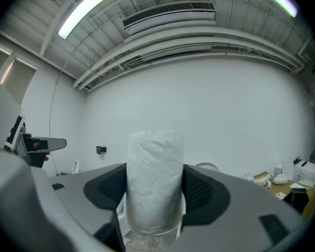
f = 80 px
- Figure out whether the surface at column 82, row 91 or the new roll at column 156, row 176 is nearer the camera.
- The new roll at column 156, row 176 and the surface at column 82, row 91 differ in depth, and the closer of them is the new roll at column 156, row 176.
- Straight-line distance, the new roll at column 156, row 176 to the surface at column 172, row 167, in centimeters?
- The segment joining the new roll at column 156, row 176 and the surface at column 172, row 167 has a length of 1.8 centimeters.
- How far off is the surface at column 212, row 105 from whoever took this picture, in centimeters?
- Relative to the camera, the surface at column 212, row 105 sits at a depth of 89.8 centimeters.
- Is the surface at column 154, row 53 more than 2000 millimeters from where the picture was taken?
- no
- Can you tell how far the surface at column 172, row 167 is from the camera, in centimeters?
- The surface at column 172, row 167 is at a depth of 7.7 centimeters.
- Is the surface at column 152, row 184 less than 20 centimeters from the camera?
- yes
